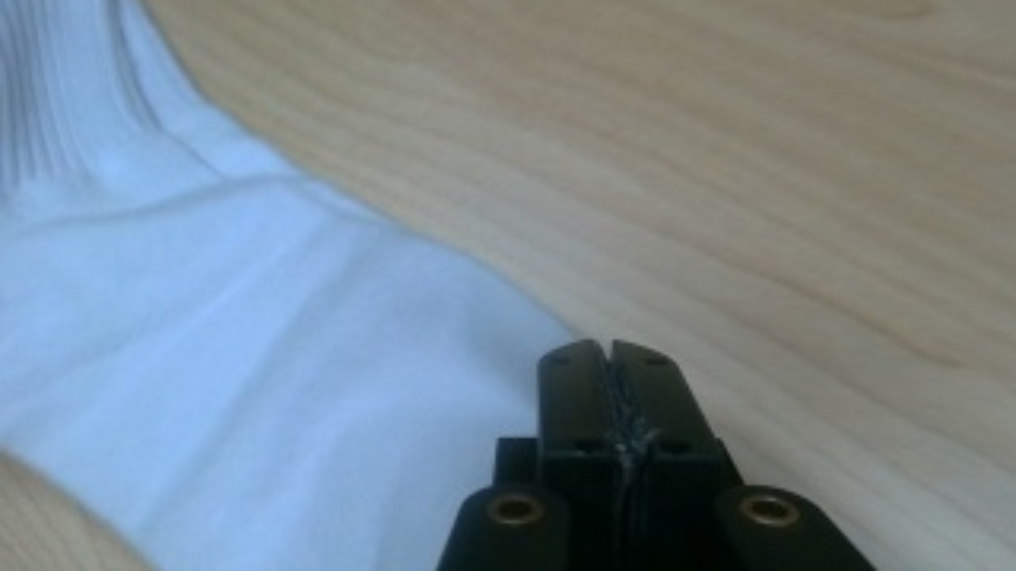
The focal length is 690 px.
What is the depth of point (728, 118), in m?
0.177
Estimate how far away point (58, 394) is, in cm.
15.6
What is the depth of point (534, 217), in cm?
16.9
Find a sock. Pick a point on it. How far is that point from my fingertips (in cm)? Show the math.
Where the fingertips would meet: pixel (586, 423), depth ≈ 11.2 cm
Sock: pixel (147, 309), depth ≈ 16.2 cm
Ahead = object depth - fingertip depth = 16.2 - 11.2 = 5.0 cm
Right of the fingertips ≈ -9.9 cm
Down from the fingertips ≈ -2.3 cm
Distance = √(ahead² + right² + down²) = √(5.0² + (-9.9)² + (-2.3)²) = 11.3 cm
